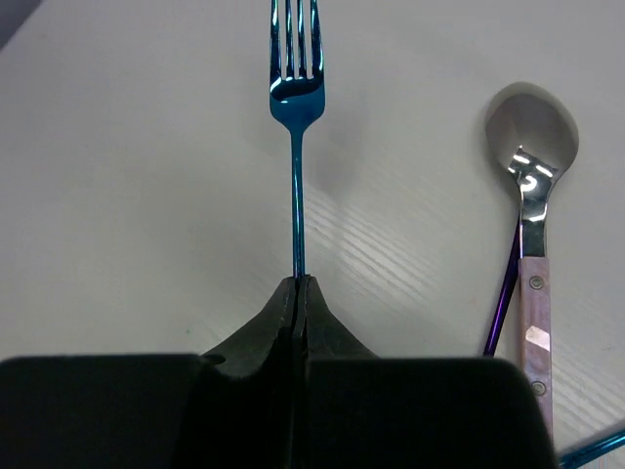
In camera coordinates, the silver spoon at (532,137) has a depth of 19cm.
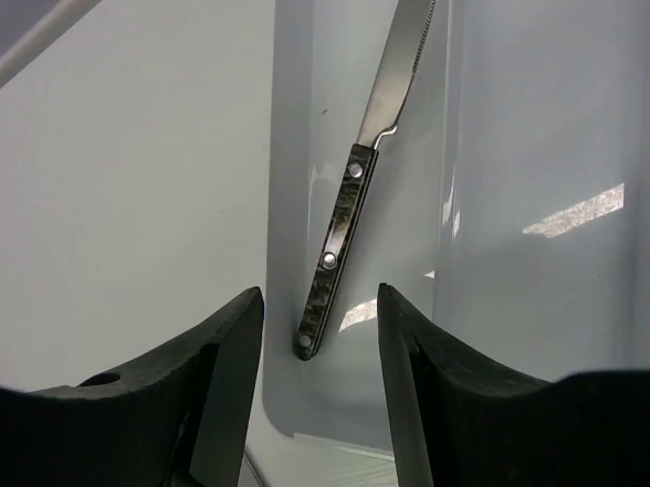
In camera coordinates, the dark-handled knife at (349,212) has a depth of 23cm.
